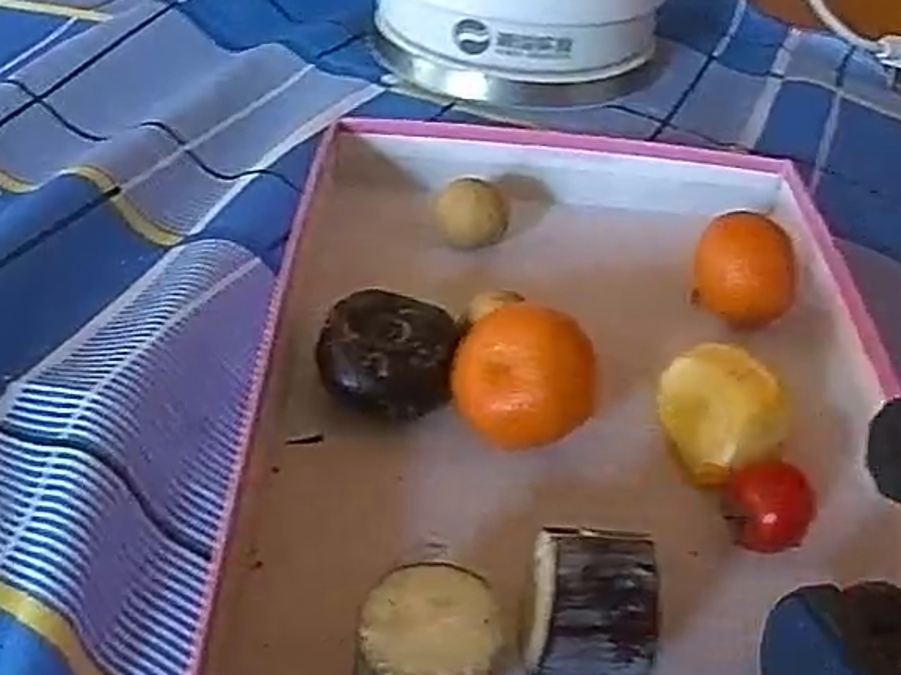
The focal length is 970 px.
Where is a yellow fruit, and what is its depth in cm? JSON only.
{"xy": [719, 404], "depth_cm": 26.6}
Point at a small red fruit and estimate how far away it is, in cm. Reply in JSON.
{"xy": [771, 503], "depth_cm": 23.9}
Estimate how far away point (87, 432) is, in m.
0.262
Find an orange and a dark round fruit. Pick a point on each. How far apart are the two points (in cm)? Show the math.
Orange: at (526, 375), depth ≈ 26.1 cm
Dark round fruit: at (379, 353), depth ≈ 27.6 cm
Offset in the image plane ≈ 4.0 cm
Depth offset = 27.6 - 26.1 = 1.5 cm
Distance = √(offset in the image plane² + depth offset²) = √(4.0² + 1.5²) = 4.3 cm
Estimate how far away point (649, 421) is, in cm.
29.0
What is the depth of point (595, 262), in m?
0.352
